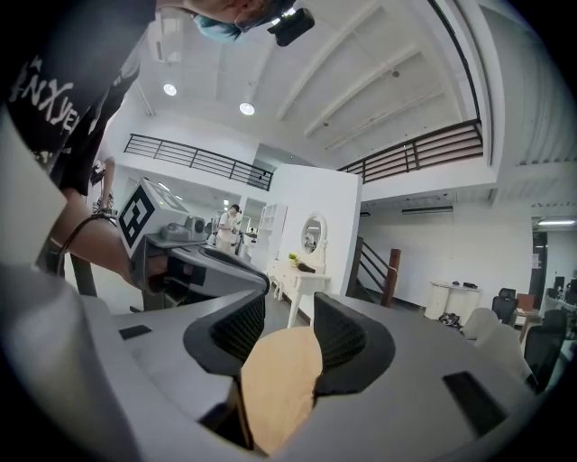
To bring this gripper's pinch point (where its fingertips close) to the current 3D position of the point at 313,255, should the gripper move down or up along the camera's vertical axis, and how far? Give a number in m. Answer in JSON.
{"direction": "down", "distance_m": 0.308}

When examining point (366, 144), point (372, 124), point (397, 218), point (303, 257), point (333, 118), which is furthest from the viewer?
point (366, 144)

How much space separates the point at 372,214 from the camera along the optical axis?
12.961 feet

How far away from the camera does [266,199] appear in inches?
207.29

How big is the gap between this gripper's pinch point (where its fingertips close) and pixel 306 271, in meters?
1.544

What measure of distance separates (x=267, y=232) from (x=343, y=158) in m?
6.431

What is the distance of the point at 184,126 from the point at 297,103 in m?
4.614

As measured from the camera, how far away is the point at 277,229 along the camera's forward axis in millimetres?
3127

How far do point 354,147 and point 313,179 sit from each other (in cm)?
538.6

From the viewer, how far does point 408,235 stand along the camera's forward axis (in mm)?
2843

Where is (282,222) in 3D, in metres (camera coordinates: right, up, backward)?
(-0.128, 0.166, -3.177)

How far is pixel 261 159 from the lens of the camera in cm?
600.5

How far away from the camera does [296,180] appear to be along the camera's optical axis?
10.356 ft

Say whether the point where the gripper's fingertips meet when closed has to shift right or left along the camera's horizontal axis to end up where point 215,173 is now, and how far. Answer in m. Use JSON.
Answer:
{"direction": "left", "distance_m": 2.661}

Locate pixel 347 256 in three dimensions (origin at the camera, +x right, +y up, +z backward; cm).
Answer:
(65.7, -30.1, -141.8)

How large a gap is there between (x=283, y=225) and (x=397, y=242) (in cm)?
310.1

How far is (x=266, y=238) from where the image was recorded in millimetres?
3300

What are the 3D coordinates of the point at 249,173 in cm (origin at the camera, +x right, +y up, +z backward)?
(-155.3, 223.7, -511.7)

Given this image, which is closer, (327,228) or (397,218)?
(327,228)

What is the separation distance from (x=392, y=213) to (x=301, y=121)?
17.442 ft

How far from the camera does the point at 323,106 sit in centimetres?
419.0

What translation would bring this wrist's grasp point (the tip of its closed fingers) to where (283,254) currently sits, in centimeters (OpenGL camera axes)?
(-8.8, -45.6, -268.7)

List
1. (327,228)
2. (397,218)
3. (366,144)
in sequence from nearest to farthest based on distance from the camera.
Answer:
(327,228) < (397,218) < (366,144)

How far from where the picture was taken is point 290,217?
292.1 cm

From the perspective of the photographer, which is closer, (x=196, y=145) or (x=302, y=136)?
(x=196, y=145)

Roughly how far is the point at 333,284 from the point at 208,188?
5107 mm
